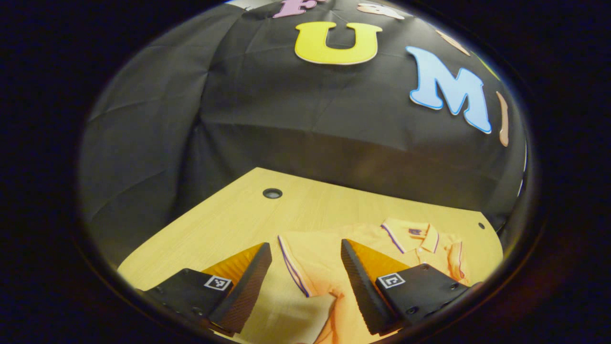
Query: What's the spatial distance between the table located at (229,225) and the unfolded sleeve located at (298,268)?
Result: Around 169 millimetres.
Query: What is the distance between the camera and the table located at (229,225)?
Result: Around 273 millimetres.
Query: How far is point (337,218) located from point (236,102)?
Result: Around 600 millimetres.
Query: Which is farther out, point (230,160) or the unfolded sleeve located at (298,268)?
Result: Point (230,160).
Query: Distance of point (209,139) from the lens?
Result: Around 601 millimetres.
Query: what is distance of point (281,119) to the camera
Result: Around 481 millimetres.
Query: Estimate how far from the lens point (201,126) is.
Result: Around 592 millimetres.
